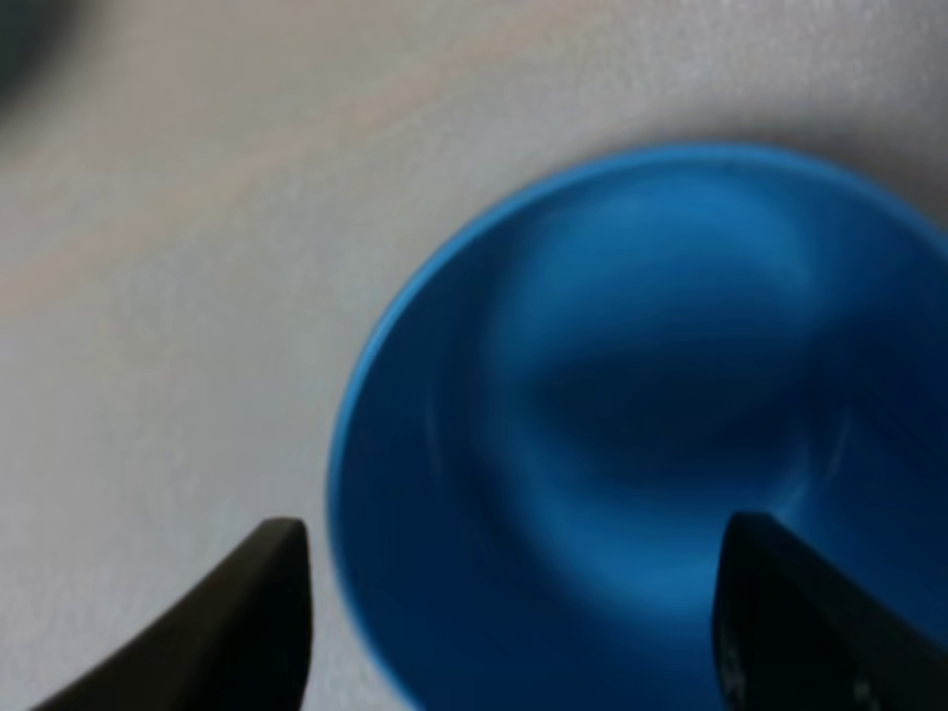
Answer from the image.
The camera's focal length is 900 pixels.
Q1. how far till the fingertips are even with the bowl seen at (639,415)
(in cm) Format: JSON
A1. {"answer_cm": 7.3}

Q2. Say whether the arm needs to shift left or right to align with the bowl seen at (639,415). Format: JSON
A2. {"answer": "right"}

